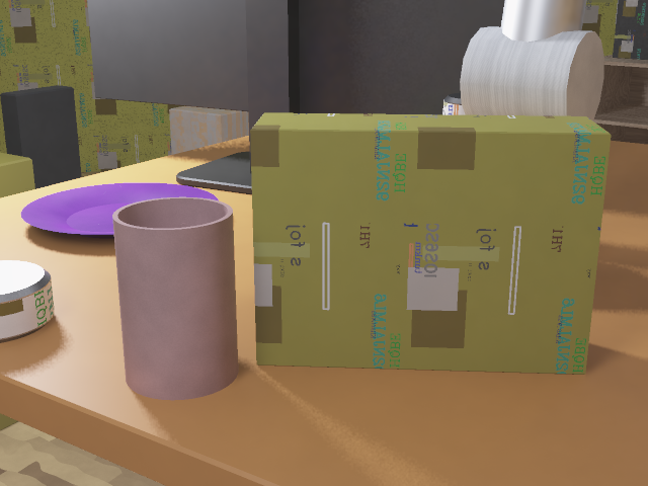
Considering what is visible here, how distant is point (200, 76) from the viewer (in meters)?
1.045

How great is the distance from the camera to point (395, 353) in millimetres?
540

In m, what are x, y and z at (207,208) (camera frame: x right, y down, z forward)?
(-0.074, -0.022, 0.535)

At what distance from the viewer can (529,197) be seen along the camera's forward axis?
503 mm

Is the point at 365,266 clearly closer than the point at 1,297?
Yes

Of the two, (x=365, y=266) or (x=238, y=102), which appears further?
(x=238, y=102)

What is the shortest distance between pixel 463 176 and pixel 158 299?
192mm

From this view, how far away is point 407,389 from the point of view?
519mm

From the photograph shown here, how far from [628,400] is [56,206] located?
0.604 metres

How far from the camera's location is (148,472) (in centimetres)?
47.6

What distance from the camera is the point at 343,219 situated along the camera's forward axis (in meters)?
0.515

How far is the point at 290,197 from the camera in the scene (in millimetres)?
513

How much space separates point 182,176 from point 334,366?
515 millimetres

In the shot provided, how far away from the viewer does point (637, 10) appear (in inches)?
79.85

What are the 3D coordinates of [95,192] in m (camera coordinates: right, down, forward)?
(-0.249, -0.055, 0.921)

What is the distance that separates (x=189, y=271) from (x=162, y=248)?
0.068 ft

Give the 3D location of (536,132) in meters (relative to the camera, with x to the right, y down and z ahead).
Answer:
(0.124, -0.065, 0.492)

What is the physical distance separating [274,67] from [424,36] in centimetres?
17.6

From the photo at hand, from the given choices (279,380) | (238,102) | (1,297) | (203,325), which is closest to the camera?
(203,325)

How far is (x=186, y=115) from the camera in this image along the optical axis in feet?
8.268

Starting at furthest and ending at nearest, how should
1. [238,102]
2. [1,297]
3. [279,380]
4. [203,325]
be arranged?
[238,102] > [1,297] > [279,380] > [203,325]

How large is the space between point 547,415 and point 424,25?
524 millimetres
